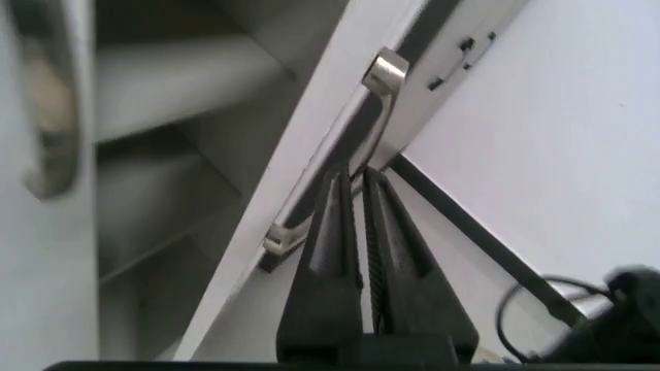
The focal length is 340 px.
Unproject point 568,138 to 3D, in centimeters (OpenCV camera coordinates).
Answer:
(60.5, -13.1, 83.3)

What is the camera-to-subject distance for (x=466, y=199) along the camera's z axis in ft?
3.200

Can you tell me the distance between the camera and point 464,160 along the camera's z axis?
0.954 metres

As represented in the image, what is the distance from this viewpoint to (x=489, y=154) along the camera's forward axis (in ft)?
2.999

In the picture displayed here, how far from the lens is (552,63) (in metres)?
0.769

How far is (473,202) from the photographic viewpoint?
96.9cm

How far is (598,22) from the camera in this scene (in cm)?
69.5

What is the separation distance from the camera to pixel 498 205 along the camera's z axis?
95.9 cm

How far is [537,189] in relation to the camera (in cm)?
89.6

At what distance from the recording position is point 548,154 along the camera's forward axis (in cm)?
85.7
